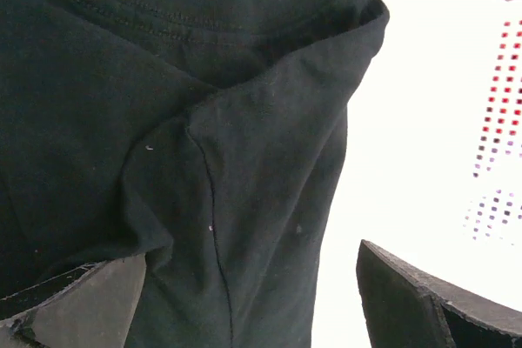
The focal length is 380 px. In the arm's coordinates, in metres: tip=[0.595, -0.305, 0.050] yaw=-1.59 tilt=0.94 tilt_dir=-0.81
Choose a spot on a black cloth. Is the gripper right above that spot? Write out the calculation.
Black cloth: pixel (111, 123)
Spot straight below the gripper: (215, 231)
Offset right in the image ≈ -0.038 m
Offset up in the image ≈ 0.047 m
Image right, in the arm's axes = (cos(yaw), sin(yaw)) = (cos(-1.59), sin(-1.59)) = (-0.019, -1.000)
Image up, in the arm's axes = (-sin(yaw), cos(yaw)) = (1.000, -0.019)
Move = offset right * image right + offset up * image up = -0.038 * (-0.019, -1.000) + 0.047 * (1.000, -0.019) = (0.048, 0.037) m
Goal = tip + move = (0.595, -0.305) + (0.048, 0.037) = (0.643, -0.268) m
Distance to move = sqrt(0.048^2 + 0.037^2) = 0.061 m
Lined up (within 0.02 m)? 0.061 >= 0.02, so no
